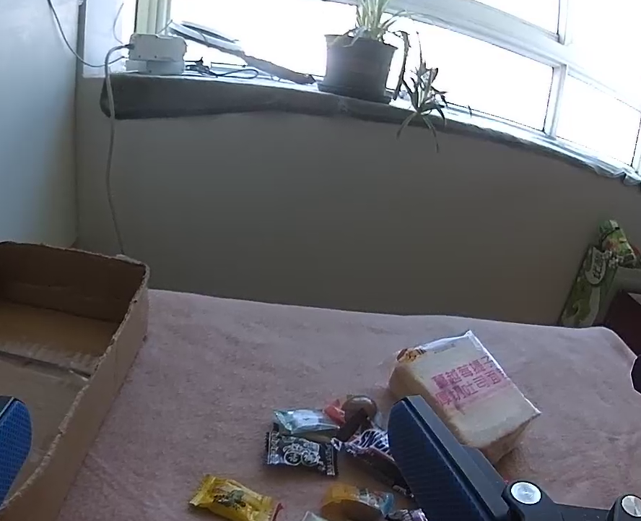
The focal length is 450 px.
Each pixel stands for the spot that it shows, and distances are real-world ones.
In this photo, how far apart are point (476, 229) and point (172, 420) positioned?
2.602 ft

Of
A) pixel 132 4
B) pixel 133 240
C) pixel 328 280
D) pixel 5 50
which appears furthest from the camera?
pixel 132 4

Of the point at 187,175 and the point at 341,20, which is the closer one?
the point at 187,175

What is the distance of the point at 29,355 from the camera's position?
28.7 centimetres

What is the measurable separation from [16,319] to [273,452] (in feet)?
0.83

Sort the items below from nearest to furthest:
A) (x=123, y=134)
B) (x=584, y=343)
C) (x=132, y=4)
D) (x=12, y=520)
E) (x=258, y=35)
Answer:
1. (x=12, y=520)
2. (x=584, y=343)
3. (x=123, y=134)
4. (x=132, y=4)
5. (x=258, y=35)

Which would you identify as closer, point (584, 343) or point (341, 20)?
point (584, 343)

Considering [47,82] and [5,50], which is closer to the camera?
[5,50]

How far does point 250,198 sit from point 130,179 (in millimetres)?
223

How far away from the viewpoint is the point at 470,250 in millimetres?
934

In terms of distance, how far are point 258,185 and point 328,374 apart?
1.624 feet

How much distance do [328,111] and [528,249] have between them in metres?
0.57

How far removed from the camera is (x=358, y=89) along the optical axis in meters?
0.80

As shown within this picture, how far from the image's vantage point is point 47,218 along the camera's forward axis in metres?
0.61

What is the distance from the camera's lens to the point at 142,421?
0.889 feet

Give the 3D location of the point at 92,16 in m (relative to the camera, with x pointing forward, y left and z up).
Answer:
(0.643, 0.387, 0.455)

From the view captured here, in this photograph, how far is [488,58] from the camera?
154.9 cm

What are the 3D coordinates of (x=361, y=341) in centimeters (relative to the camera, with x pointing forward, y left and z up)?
(42.0, -4.0, -7.6)

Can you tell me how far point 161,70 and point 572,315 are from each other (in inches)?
44.52

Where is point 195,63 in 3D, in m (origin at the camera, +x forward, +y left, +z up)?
(1.187, 0.341, 0.586)

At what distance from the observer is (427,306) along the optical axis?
0.97 m

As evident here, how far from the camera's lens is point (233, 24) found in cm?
132.4

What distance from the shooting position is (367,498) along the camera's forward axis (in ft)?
0.78
